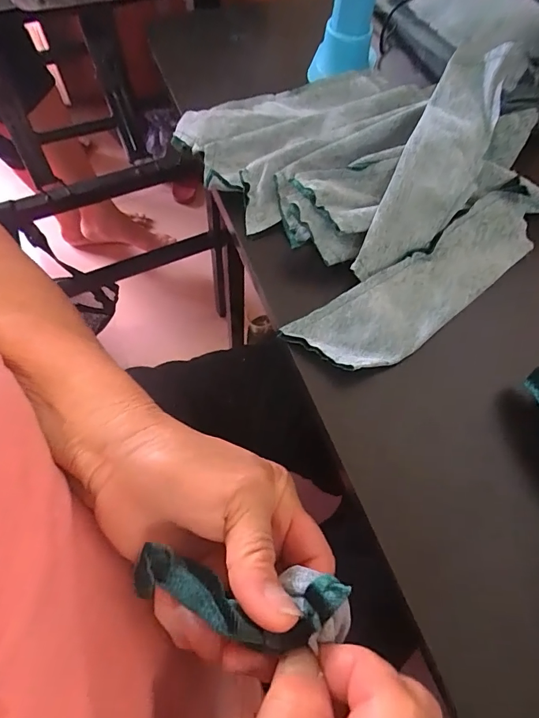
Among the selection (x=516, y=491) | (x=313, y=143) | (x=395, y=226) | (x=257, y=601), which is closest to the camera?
(x=257, y=601)

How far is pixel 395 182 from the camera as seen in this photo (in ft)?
0.88

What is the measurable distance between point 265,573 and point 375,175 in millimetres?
238

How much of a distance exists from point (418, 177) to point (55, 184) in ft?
1.75

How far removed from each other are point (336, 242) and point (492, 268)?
0.356 ft

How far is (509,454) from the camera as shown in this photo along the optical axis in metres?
0.25

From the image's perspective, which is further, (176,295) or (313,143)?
(176,295)

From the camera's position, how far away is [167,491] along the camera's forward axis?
0.19 metres

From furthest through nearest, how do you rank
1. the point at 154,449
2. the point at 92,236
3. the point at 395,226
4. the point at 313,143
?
the point at 92,236
the point at 313,143
the point at 395,226
the point at 154,449

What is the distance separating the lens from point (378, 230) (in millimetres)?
261

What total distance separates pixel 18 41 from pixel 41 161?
31.9cm

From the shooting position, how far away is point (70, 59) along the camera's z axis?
3.741ft

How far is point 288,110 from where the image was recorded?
1.110 feet

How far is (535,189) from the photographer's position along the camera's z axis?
299 millimetres

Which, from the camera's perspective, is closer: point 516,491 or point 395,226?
point 516,491

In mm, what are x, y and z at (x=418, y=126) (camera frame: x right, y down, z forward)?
(98, -154, 281)

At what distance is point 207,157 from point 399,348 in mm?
194

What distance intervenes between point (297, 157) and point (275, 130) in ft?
0.14

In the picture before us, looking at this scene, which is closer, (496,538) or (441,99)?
(496,538)

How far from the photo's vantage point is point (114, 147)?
138.6 centimetres

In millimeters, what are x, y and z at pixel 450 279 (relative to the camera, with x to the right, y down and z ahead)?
(117, -51, 274)

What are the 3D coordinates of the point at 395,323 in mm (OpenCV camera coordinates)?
(75, -21, 255)

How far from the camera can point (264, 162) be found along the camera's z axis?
0.29 m
